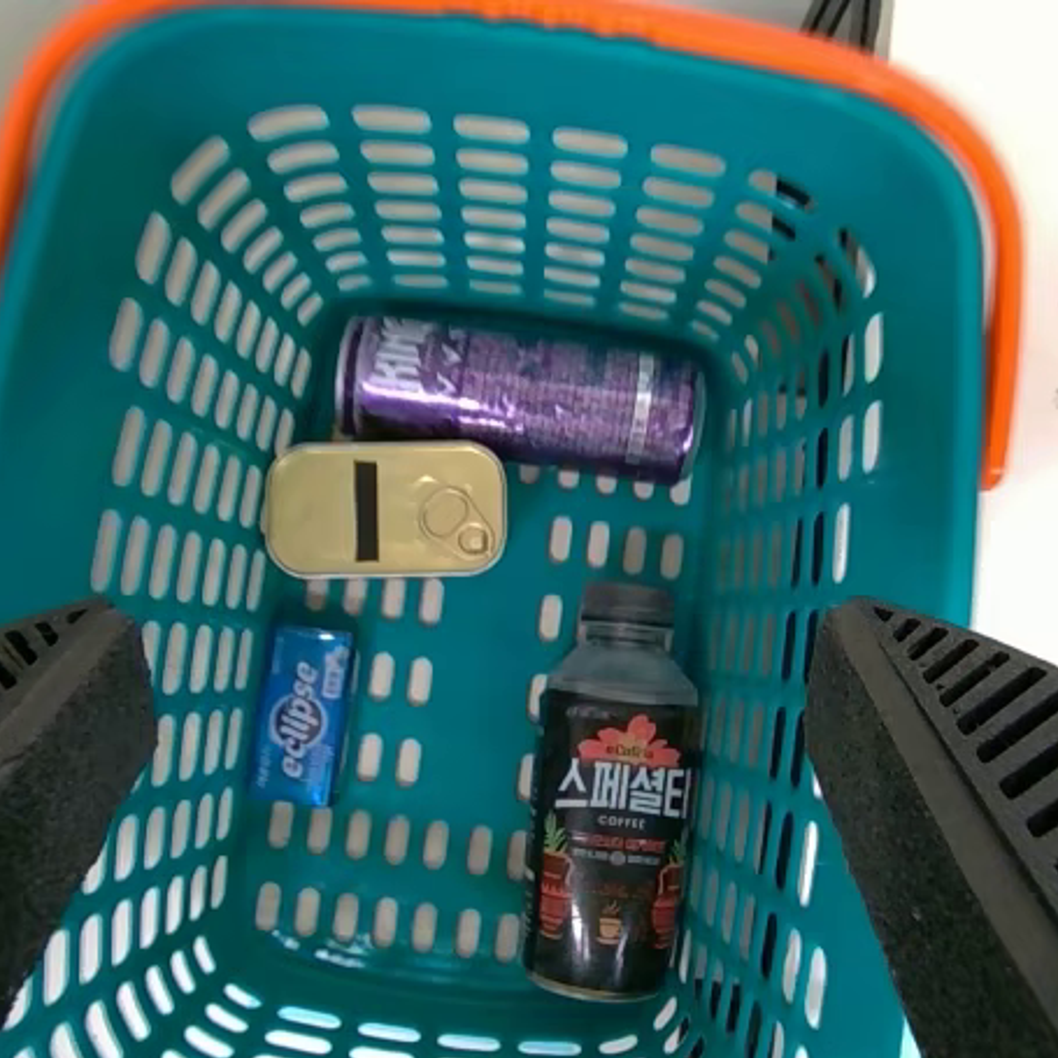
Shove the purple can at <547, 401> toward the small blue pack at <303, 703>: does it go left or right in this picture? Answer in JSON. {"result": "left"}
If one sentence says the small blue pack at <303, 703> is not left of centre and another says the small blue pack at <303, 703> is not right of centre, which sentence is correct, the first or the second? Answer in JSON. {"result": "the second"}
